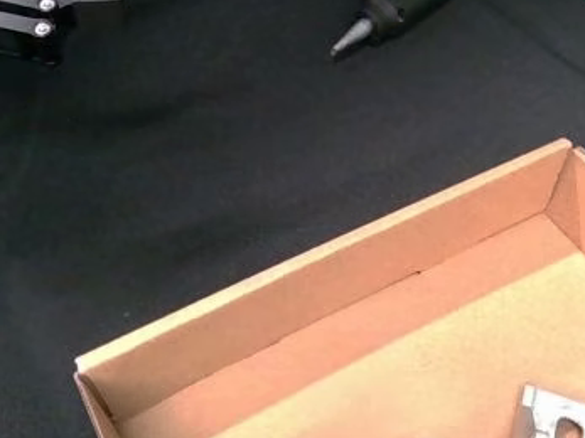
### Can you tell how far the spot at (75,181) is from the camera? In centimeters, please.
The camera is 30.8 centimeters from the spot at (75,181).

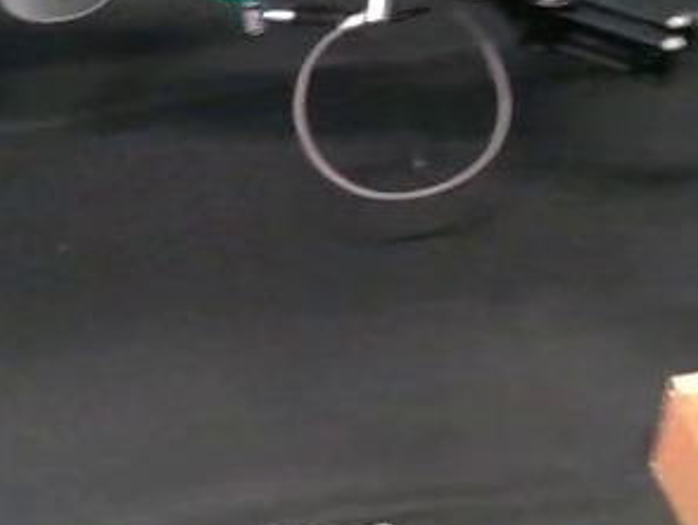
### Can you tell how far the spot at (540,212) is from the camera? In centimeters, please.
The camera is 40.0 centimeters from the spot at (540,212).

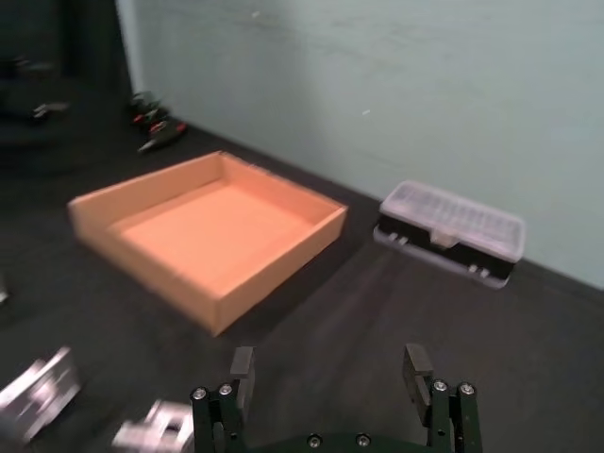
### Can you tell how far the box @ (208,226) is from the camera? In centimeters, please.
The camera is 42.8 centimeters from the box @ (208,226).

